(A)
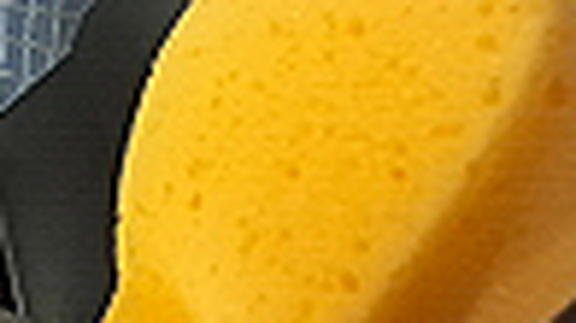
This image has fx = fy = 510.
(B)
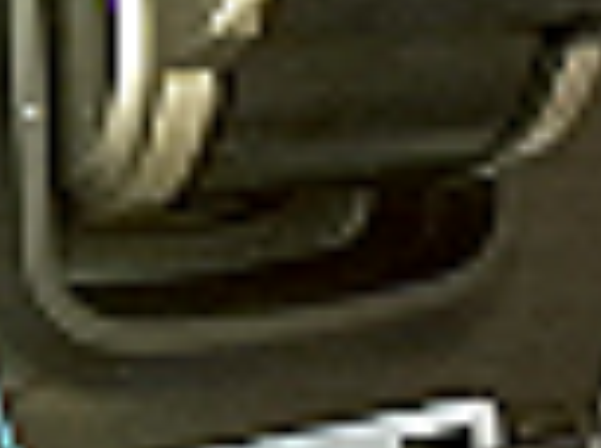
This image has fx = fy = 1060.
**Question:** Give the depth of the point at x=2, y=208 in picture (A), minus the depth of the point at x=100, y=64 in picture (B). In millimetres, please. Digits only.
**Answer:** 131

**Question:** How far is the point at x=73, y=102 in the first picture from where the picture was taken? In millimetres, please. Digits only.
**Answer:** 412

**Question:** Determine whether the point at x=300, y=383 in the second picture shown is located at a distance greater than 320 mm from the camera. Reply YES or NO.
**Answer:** YES

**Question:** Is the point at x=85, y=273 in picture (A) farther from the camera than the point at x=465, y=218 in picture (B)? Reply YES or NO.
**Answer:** NO

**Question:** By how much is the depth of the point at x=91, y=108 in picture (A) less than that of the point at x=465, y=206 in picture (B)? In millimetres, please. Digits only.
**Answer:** 75

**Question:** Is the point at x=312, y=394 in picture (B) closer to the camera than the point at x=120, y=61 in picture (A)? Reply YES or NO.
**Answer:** NO

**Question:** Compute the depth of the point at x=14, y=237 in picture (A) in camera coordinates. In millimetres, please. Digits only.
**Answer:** 437

